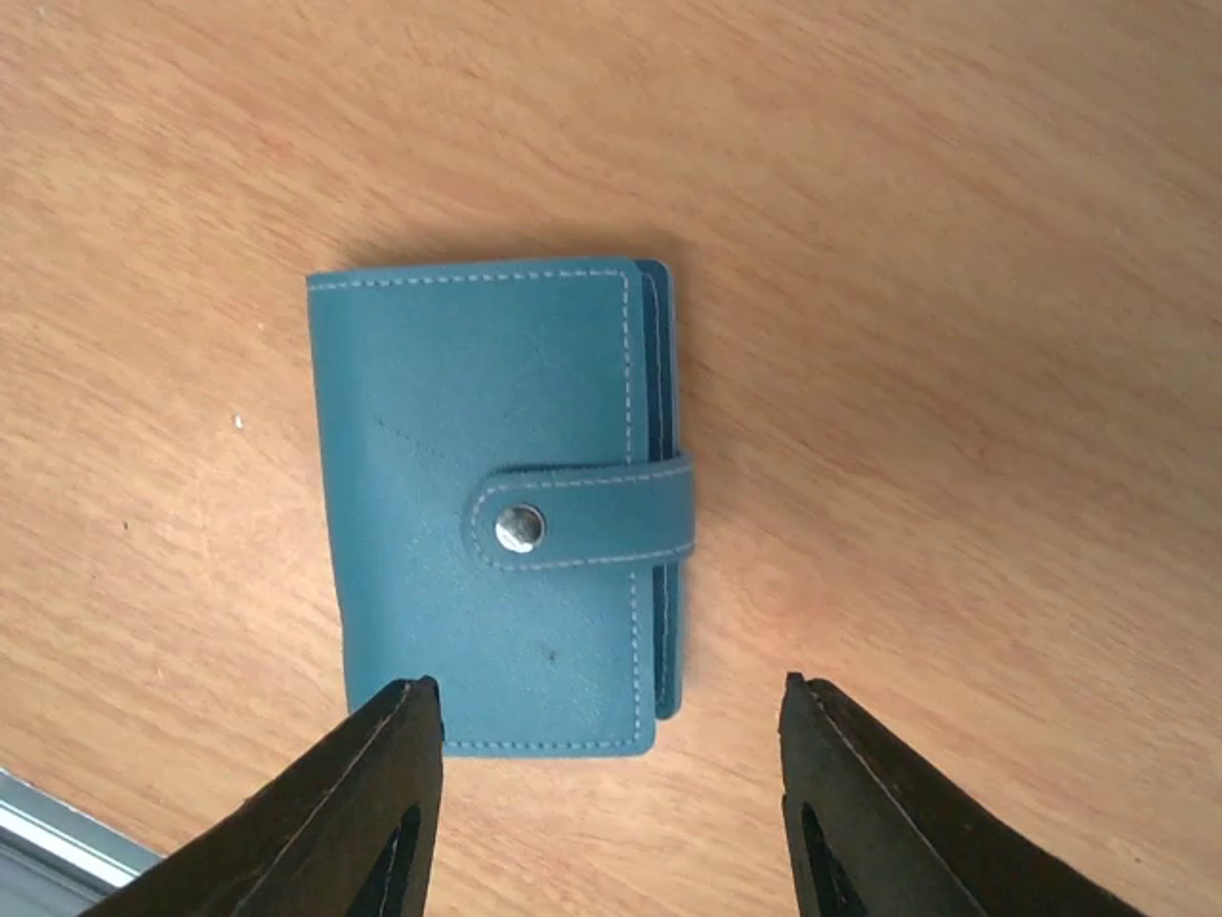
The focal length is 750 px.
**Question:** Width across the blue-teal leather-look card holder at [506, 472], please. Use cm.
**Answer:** 7.8 cm

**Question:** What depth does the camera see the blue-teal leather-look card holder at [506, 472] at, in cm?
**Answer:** 15.1 cm

